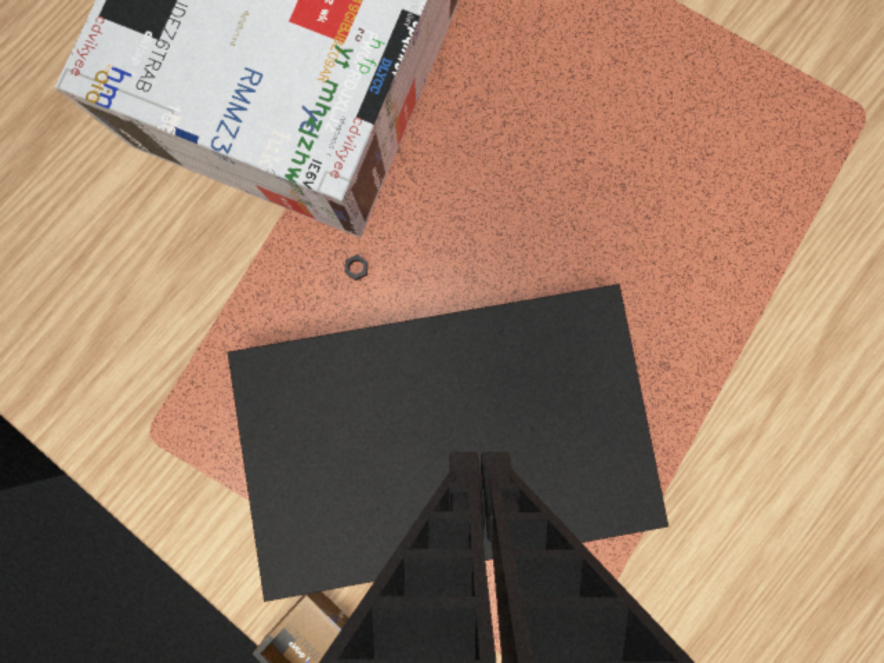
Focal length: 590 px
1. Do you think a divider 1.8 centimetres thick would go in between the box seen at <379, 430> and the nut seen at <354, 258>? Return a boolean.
True
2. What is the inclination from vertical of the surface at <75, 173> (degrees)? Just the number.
90
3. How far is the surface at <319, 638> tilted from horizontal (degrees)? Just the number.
0
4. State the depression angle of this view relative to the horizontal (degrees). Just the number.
85
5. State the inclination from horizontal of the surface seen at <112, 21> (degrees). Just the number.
0
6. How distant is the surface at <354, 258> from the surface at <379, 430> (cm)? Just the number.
10.2
